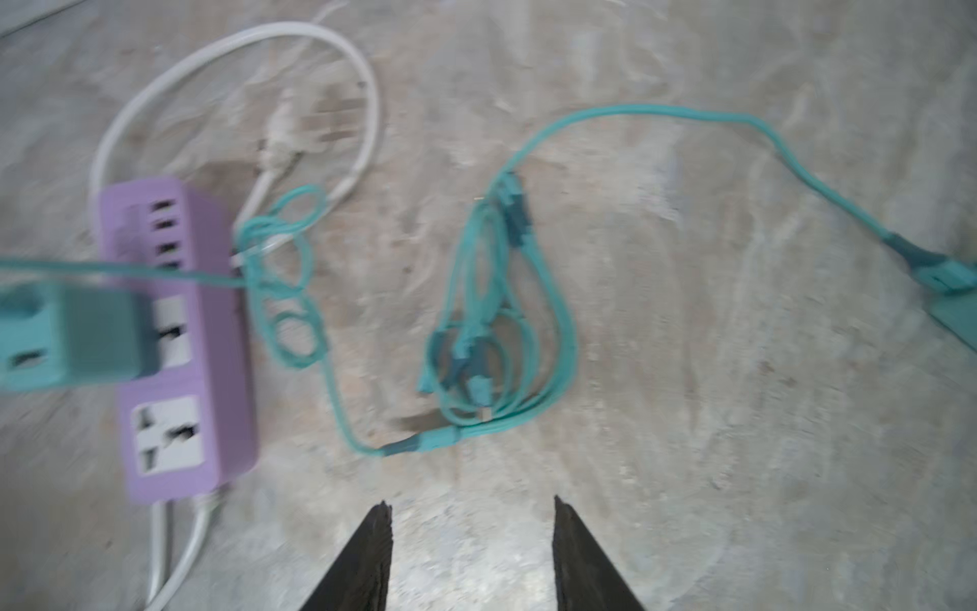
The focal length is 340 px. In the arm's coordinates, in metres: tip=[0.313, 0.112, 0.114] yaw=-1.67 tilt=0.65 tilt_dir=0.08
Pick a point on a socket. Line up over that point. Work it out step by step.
Socket: at (167, 437)
Going straight down, the gripper lands at: (490, 456)
Gap right in the image ~ -0.166 m
Gap up in the image ~ 0.014 m
Image right, in the arm's axes = (cos(yaw), sin(yaw)) = (cos(-1.67), sin(-1.67)) = (-0.099, -0.995)
Image up, in the arm's axes = (-sin(yaw), cos(yaw)) = (0.995, -0.099)
Move = gap right * image right + gap up * image up = -0.166 * (-0.099, -0.995) + 0.014 * (0.995, -0.099) = (0.030, 0.164) m
New position = tip + move = (0.313, 0.112) + (0.030, 0.164) = (0.343, 0.276) m
Distance to move = sqrt(0.030**2 + 0.164**2) = 0.167 m
Lined up before the move (within 0.02 m)? 0.167 >= 0.02, so no
